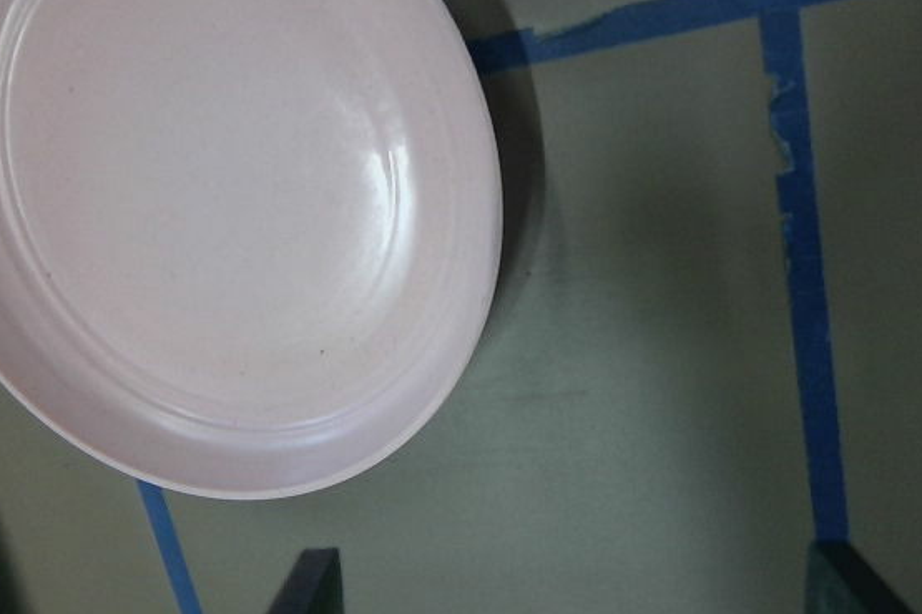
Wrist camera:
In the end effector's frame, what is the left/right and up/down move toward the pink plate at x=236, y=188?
100 millimetres left; 79 millimetres up.
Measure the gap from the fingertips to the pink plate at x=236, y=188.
158 millimetres.
